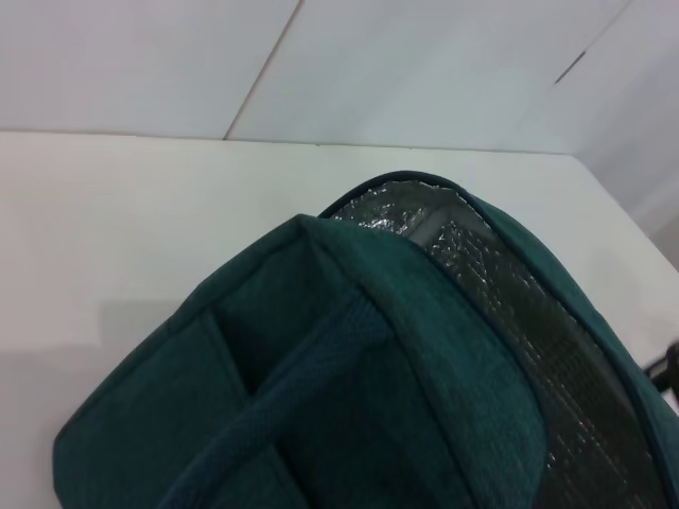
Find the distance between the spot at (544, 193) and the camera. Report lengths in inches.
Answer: About 31.1 in
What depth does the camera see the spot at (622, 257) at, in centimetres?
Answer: About 79.2 cm
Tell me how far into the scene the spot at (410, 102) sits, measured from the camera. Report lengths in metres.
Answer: About 0.593 m
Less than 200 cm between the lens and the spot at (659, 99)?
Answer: Yes
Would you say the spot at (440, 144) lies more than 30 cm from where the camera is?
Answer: Yes
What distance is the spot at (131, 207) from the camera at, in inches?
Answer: About 16.2 in
